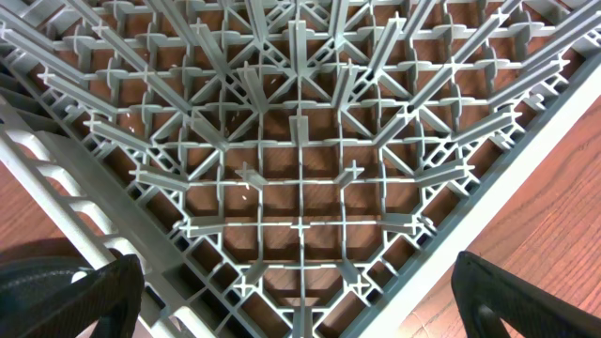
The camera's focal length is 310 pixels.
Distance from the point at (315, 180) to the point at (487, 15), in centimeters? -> 24cm
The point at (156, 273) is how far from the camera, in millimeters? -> 227mm
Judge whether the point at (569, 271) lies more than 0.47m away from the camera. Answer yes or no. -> no
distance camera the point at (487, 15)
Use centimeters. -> 30cm
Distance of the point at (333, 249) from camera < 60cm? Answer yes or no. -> yes
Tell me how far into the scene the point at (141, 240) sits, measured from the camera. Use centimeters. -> 24cm
